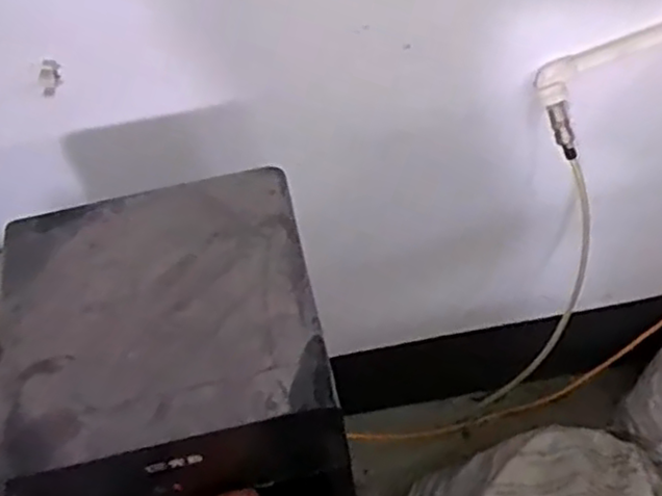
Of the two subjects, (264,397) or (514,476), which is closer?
(264,397)

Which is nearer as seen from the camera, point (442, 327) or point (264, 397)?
point (264, 397)

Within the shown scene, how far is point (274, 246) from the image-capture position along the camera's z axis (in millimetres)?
704

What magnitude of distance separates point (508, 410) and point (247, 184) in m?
1.069

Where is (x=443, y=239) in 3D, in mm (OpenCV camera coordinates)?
(182, -13, 1161)

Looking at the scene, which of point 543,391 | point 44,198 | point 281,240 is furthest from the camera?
point 543,391

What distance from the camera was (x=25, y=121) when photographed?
95.0 cm

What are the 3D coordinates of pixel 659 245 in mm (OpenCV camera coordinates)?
(595, -4, 1304)

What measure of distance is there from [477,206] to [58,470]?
744mm

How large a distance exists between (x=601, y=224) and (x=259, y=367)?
0.832 m

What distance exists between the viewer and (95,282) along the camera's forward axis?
0.713m

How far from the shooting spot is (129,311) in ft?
2.255

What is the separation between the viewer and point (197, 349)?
65.1cm

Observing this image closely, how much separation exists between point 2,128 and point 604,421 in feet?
4.537

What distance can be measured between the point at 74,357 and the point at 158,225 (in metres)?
0.167

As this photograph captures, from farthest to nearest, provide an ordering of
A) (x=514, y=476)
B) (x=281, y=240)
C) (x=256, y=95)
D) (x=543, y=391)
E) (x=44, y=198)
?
(x=543, y=391) → (x=514, y=476) → (x=44, y=198) → (x=256, y=95) → (x=281, y=240)

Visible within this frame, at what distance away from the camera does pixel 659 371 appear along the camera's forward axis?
4.697 feet

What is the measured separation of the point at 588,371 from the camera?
158.5 centimetres

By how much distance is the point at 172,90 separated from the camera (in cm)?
85.3

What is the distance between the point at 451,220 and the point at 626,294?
46.6 centimetres

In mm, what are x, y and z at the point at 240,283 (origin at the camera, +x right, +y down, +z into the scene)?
(-86, 34, 686)

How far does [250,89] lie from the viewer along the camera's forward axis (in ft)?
2.955
